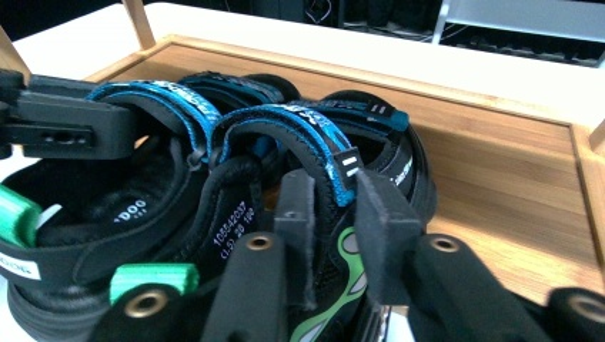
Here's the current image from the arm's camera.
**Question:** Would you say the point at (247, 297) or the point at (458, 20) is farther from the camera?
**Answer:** The point at (458, 20)

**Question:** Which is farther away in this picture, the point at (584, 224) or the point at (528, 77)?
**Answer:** The point at (528, 77)

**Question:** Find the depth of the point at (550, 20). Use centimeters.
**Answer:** 157.6 cm

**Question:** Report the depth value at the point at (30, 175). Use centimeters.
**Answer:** 12.0 cm

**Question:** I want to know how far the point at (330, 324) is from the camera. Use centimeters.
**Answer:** 10.7 cm

